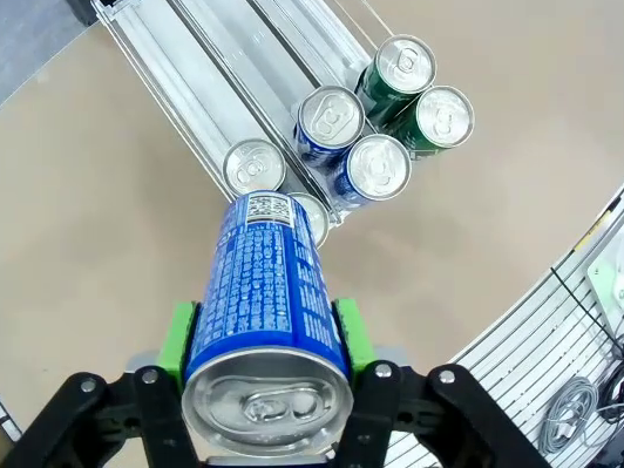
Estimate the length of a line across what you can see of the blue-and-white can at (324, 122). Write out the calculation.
Physical span ≈ 5.1 cm
Endpoints: (303, 101), (348, 147)
Apparent span = √((348 − 303)² + (147 − 101)²) = 64 px
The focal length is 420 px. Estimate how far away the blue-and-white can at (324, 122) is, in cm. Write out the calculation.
Depth = focal length × physical span ÷ apparent span = 420 × 5.1 ÷ 64 = 33.5 cm
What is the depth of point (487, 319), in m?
0.447
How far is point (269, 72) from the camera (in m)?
0.467
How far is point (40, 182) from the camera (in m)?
0.474
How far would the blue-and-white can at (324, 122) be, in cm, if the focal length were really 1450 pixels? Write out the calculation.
Depth = focal length × physical span ÷ apparent span = 1450 × 5.1 ÷ 64 = 115.5 cm
